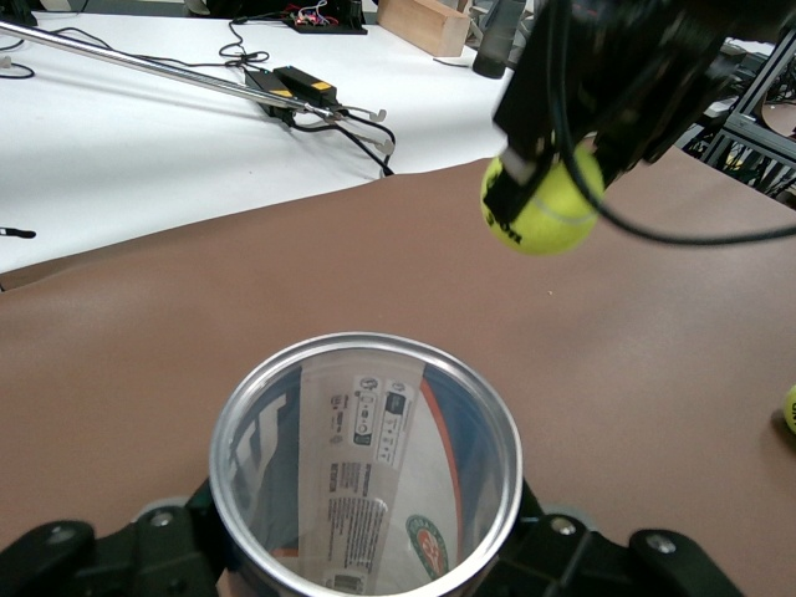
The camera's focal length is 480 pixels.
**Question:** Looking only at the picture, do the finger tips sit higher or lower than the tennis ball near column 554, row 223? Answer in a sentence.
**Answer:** In the picture, the finger tips appear lower than the tennis ball near column 554, row 223.

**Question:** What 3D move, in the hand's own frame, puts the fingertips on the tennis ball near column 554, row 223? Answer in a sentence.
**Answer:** Shift 0.095 m to the right, 0.098 m up and 0.112 m forward.

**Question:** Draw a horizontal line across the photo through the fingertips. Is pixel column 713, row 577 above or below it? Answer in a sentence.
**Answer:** Pixel column 713, row 577 appears below the fingertips in the photo.

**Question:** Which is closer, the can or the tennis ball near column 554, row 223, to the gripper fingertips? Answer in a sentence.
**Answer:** It would be the can.

